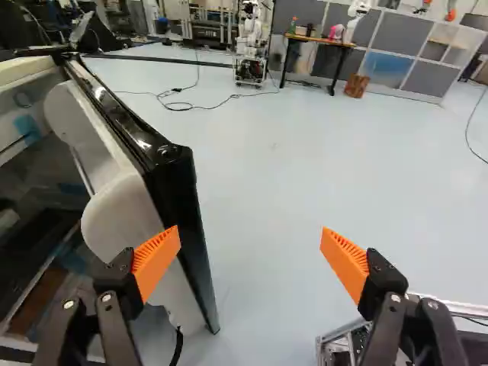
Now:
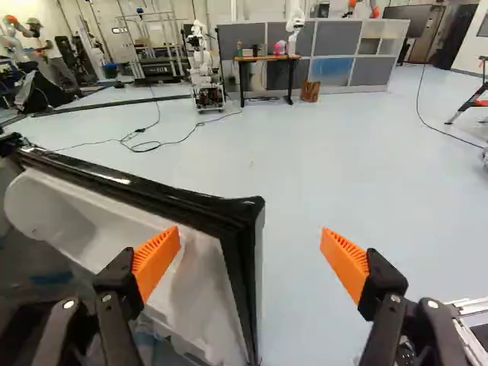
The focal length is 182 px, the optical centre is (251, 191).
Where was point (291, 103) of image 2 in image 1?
[333, 94]
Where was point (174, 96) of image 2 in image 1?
[216, 63]
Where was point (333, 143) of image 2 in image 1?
[363, 144]
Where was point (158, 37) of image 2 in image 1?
[214, 0]
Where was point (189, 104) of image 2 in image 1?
[229, 74]
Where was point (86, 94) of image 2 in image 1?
[135, 45]
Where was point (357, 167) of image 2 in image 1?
[380, 173]
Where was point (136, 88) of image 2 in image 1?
[182, 48]
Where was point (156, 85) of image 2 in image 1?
[202, 49]
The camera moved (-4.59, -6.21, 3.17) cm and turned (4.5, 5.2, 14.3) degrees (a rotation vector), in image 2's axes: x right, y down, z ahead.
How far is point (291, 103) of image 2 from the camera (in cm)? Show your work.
Same point in image 1: (333, 94)
Lens distortion: small
With the camera's turn undone = (333, 94) rotated by (-4.5, -5.2, -14.3) degrees = (289, 100)
Disparity in y = 100 − 103 = -3 px, too small to triangulate
Estimated depth ≈ 340.5 cm
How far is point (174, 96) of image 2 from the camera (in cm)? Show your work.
Same point in image 1: (216, 63)
Lens distortion: small
With the camera's turn undone = (216, 63) rotated by (-4.5, -5.2, -14.3) degrees = (172, 94)
Disparity in x = 172 − 174 = -2 px, too small to triangulate
Estimated depth ≈ 425.5 cm
